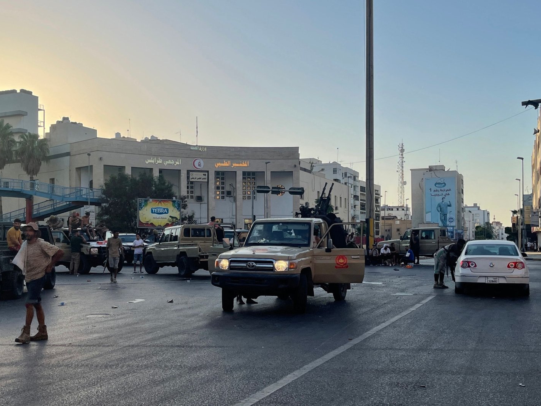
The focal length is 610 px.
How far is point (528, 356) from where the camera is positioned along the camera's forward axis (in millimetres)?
7910

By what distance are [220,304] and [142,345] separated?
5.23 m

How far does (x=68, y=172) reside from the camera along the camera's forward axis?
250ft

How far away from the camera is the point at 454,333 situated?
9.81 m

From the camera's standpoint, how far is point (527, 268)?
51.1 ft

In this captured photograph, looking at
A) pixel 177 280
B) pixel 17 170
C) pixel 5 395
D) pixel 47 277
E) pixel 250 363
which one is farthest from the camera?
pixel 17 170

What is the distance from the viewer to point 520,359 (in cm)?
768

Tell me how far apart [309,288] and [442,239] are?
25458 mm

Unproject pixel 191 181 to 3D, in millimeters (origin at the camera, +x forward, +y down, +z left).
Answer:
(79356, -2852, 10203)

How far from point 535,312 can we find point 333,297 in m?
4.68

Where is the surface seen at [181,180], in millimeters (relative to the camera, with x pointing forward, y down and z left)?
(78213, -2861, 11380)

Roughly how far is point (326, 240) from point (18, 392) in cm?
840

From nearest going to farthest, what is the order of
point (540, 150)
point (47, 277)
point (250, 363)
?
point (250, 363)
point (47, 277)
point (540, 150)

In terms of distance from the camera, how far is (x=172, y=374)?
6719mm

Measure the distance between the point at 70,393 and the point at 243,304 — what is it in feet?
26.8

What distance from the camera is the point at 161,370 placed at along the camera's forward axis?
22.8 feet

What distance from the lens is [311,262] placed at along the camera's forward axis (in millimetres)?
12756

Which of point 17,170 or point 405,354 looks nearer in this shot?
point 405,354

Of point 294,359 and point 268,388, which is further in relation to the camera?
point 294,359

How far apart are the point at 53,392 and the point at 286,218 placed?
8.02m

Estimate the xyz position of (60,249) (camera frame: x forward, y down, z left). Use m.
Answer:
(9.59, 0.74, 3.31)

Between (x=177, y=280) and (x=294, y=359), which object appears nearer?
(x=294, y=359)

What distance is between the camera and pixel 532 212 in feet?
253
